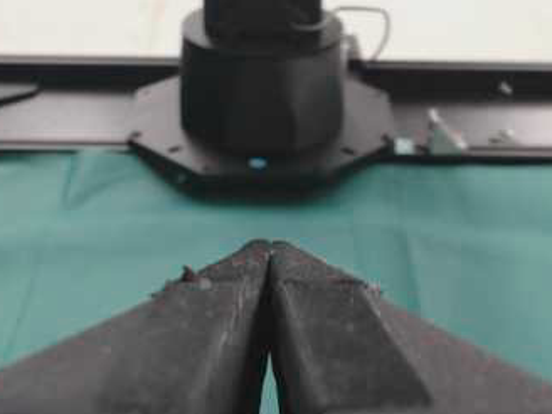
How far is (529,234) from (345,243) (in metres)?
0.117

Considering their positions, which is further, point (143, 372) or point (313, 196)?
point (313, 196)

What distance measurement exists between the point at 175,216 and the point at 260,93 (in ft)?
0.306

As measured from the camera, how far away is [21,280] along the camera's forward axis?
1.905ft

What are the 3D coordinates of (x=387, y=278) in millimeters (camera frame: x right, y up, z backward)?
(63, -40, -602)

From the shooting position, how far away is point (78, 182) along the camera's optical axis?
26.24 inches

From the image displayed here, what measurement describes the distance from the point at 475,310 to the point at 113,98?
0.335 m

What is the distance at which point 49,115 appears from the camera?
75.4cm

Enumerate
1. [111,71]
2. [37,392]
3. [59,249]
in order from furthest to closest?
[111,71]
[59,249]
[37,392]

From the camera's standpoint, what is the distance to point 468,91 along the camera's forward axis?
0.843 metres

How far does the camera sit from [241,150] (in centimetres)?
68.4

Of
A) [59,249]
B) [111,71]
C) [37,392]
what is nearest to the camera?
[37,392]

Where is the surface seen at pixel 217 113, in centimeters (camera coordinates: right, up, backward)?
(-3.7, 5.9, -67.9)

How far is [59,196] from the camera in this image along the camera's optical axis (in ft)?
2.150

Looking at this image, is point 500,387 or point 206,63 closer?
point 500,387

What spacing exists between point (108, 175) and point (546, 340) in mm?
286

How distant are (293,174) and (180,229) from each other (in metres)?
0.083

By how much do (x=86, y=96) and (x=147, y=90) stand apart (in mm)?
51

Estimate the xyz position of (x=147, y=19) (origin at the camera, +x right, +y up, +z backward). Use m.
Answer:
(-0.320, 0.466, -2.666)

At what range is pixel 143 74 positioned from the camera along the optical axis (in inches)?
31.80

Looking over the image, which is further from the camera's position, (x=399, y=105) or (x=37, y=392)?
(x=399, y=105)

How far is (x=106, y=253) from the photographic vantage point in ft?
1.996

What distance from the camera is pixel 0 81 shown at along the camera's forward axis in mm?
795
